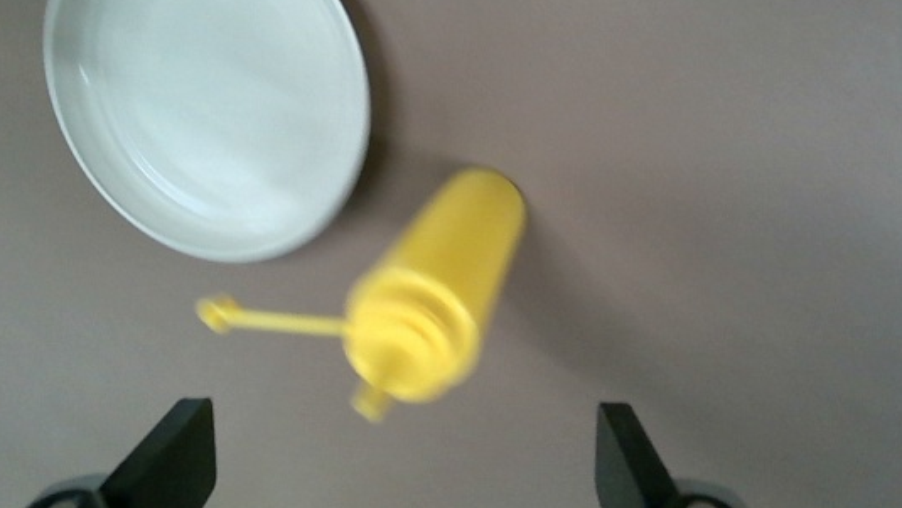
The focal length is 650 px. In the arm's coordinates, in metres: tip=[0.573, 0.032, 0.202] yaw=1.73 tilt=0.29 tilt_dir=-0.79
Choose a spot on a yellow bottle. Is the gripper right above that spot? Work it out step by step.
Yellow bottle: at (418, 311)
Where the gripper would land: (511, 204)
Gap right in the picture ≈ -0.015 m
Gap up in the picture ≈ -0.003 m
Picture right, in the arm's axes = (cos(yaw), sin(yaw)) = (cos(1.73), sin(1.73)) = (-0.159, 0.987)
Picture up, in the arm's axes = (-sin(yaw), cos(yaw)) = (-0.987, -0.159)
Move = gap right × picture right + gap up × picture up = -0.015 × (-0.159, 0.987) + (-0.003) × (-0.987, -0.159) = (0.005, -0.014) m
Goal = tip + move = (0.573, 0.032) + (0.005, -0.014) = (0.578, 0.018) m
Length of the move = √(0.005² + (-0.014)²) = 0.015 m
Lined up (within 0.02 m)? 0.015 < 0.02, so yes
